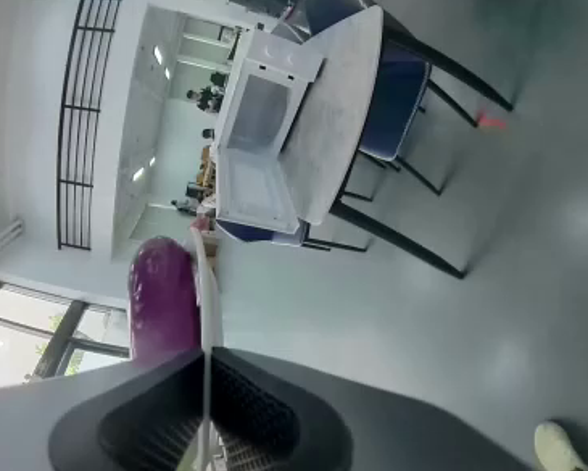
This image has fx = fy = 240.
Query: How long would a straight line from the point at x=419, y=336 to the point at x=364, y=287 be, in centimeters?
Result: Approximately 42.0 centimeters
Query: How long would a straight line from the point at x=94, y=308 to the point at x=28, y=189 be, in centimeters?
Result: Approximately 288.5 centimeters
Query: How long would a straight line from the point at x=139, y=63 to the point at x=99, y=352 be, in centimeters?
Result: Approximately 500.9 centimeters
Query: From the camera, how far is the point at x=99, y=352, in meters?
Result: Approximately 2.768 meters
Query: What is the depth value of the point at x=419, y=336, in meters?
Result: Approximately 1.015 meters
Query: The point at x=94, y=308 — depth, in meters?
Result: Approximately 3.377 meters
